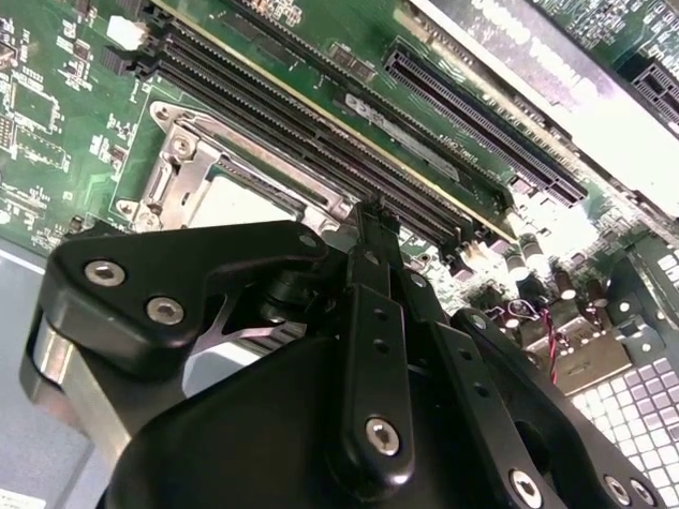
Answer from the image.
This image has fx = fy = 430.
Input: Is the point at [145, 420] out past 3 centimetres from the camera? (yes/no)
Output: yes
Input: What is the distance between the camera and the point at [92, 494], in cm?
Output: 17.7 centimetres from the camera.
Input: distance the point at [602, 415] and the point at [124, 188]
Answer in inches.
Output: Around 9.0 inches.
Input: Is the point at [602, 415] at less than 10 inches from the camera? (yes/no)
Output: yes
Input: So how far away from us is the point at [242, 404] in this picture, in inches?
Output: That's 2.6 inches.
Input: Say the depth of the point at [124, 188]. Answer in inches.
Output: 7.4 inches or so.
